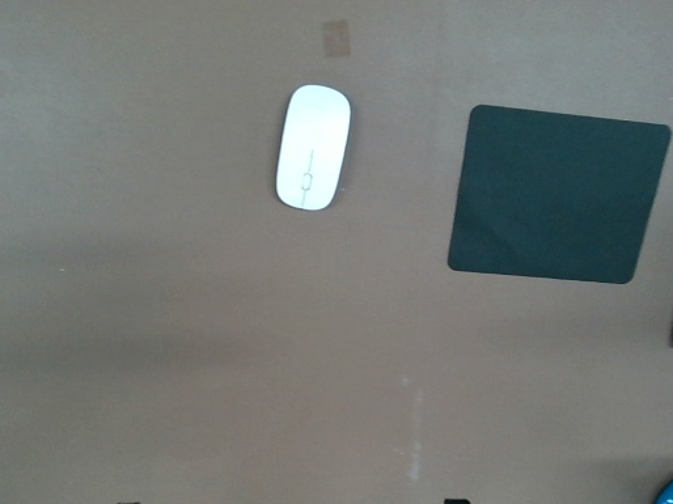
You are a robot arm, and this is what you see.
Width of the white mouse near (316, 130) please.
~2.3 inches
how long is the white mouse near (316, 130)
~4.5 inches
the depth at the white mouse near (316, 130)?
~18.8 inches
